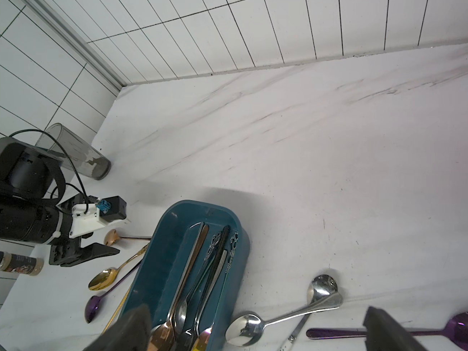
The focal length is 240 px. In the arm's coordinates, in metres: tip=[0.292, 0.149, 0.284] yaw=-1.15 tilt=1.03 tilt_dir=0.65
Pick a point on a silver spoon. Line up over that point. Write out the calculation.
Silver spoon: at (247, 327)
Spot straight below the gripper: (329, 331)
Error right in the picture ≈ -0.107 m
Error up in the picture ≈ 0.005 m
Picture right, in the arm's axes = (cos(yaw), sin(yaw)) = (cos(-1.15), sin(-1.15)) = (0.408, -0.913)
Picture up, in the arm's axes = (-sin(yaw), cos(yaw)) = (0.913, 0.408)
Move = error right * picture right + error up * picture up = -0.107 * (0.408, -0.913) + 0.005 * (0.913, 0.408) = (-0.039, 0.100) m
New position = tip + move = (0.292, 0.149) + (-0.039, 0.100) = (0.253, 0.249) m
Distance to move = sqrt((-0.039)^2 + 0.100^2) = 0.107 m
Lined up before moving (within 0.02 m)? 0.107 >= 0.02, so no
